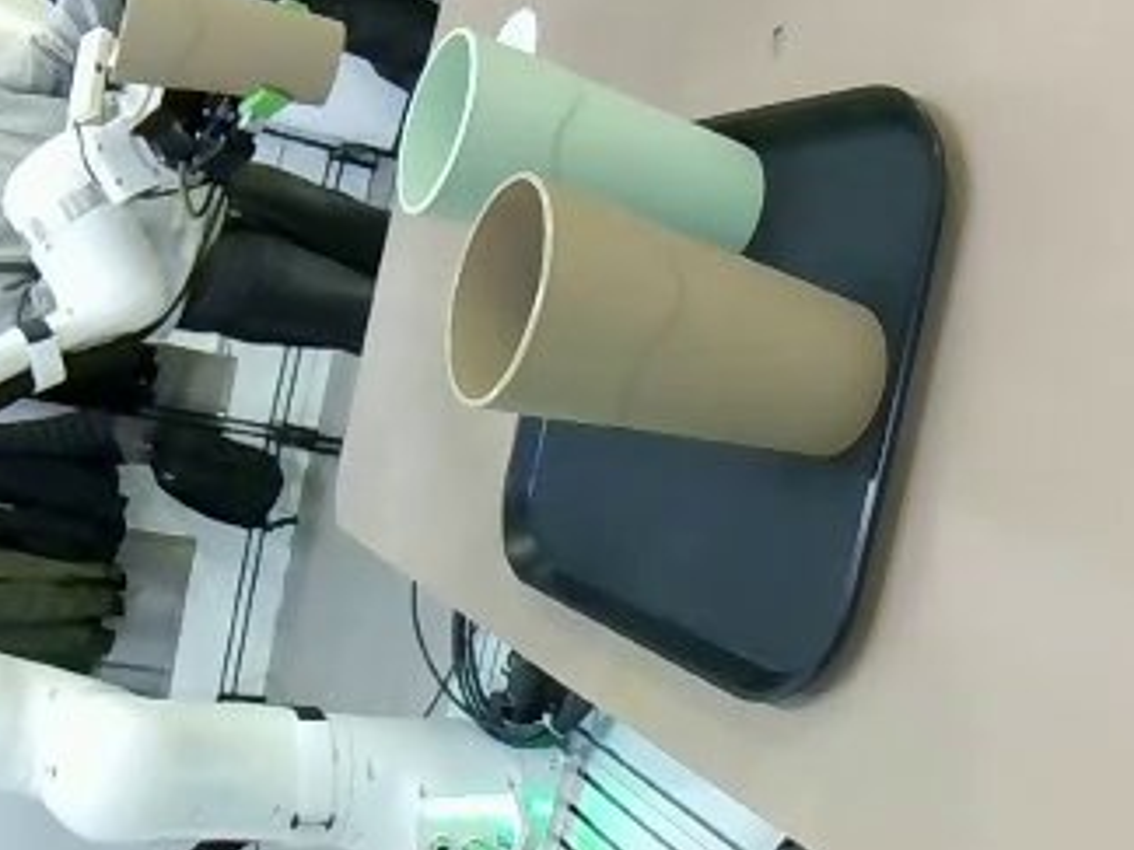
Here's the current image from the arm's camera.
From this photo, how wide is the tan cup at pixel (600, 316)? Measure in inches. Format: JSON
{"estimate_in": 2.8}
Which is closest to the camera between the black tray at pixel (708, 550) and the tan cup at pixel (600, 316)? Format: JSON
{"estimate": "tan cup"}
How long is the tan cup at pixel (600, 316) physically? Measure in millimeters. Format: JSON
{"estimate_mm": 169}
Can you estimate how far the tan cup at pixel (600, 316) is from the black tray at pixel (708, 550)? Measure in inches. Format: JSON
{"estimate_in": 7.6}
